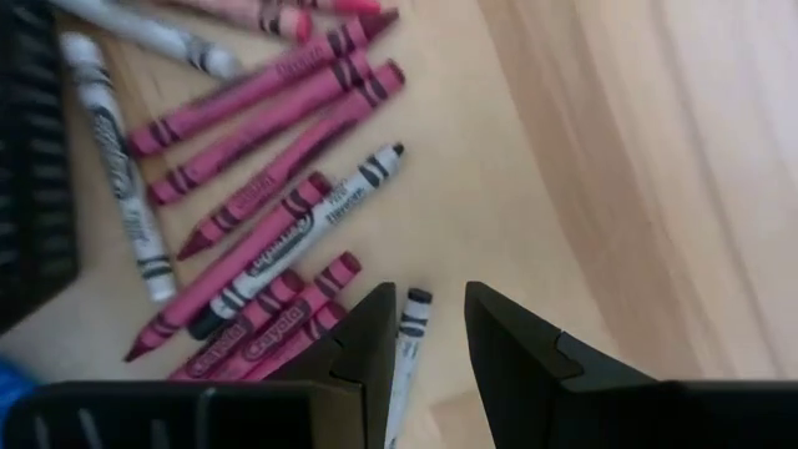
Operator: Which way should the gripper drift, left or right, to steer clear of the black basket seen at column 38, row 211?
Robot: right
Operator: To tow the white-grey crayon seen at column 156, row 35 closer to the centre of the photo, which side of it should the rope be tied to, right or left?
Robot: right
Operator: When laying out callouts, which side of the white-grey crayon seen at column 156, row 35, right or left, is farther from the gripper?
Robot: left
